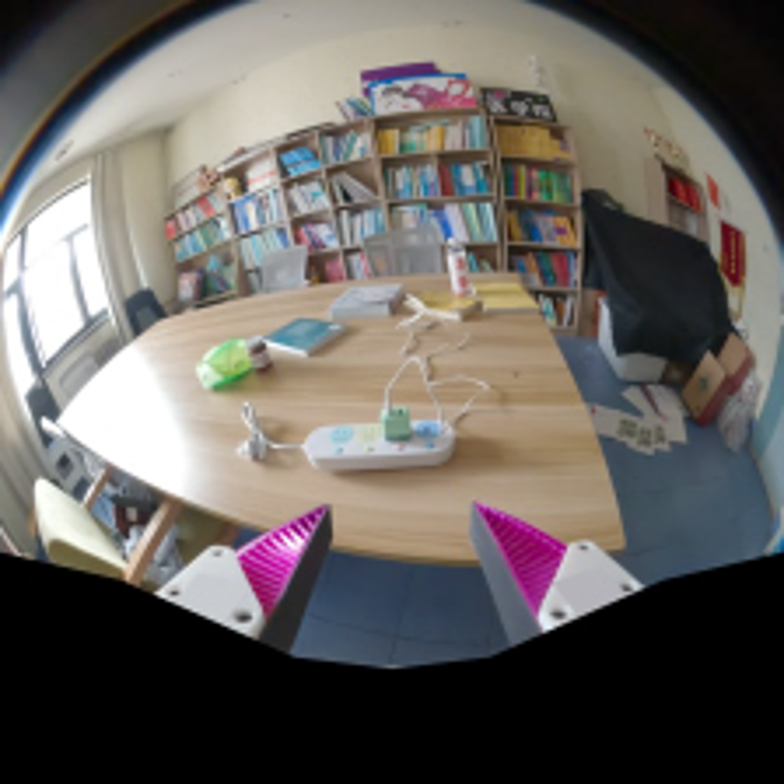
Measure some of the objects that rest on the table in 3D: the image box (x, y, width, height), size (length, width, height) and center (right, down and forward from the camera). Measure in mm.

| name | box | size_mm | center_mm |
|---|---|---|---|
| white power strip | [304, 420, 151, 52] | [232, 72, 38] | [-19, 90, 472] |

